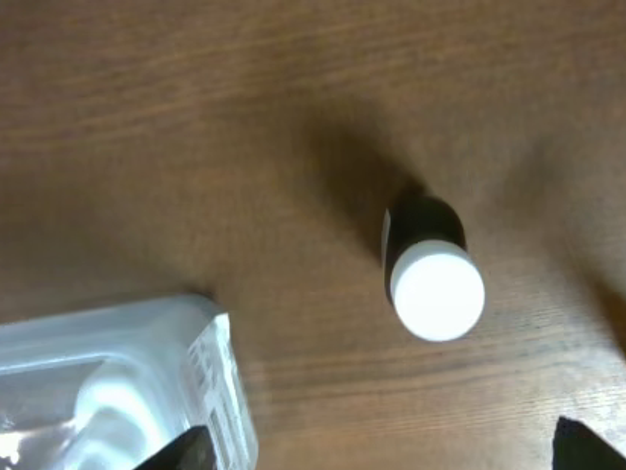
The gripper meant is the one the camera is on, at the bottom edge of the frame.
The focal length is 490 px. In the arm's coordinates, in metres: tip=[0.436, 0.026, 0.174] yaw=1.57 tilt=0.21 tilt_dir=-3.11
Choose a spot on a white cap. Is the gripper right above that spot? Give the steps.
White cap: at (435, 279)
Where the gripper would land: (368, 262)
Error right in the picture ≈ 0.022 m
Error up in the picture ≈ 0.017 m, ignoring height (the point only appears below the landing spot because of the viewpoint)
Picture right, in the arm's axes = (cos(yaw), sin(yaw)) = (cos(1.57), sin(1.57)) = (0.001, 1.000)
Picture up, in the arm's axes = (-sin(yaw), cos(yaw)) = (-1.000, 0.001)
Move = error right * picture right + error up * picture up = 0.022 * (0.001, 1.000) + 0.017 * (-1.000, 0.001) = (-0.017, 0.022) m
Target = tip + move = (0.436, 0.026) + (-0.017, 0.022) = (0.419, 0.048) m
Distance to move = sqrt((-0.017)^2 + 0.022^2) = 0.028 m
Lined up (within 0.02 m)? 0.028 >= 0.02, so no
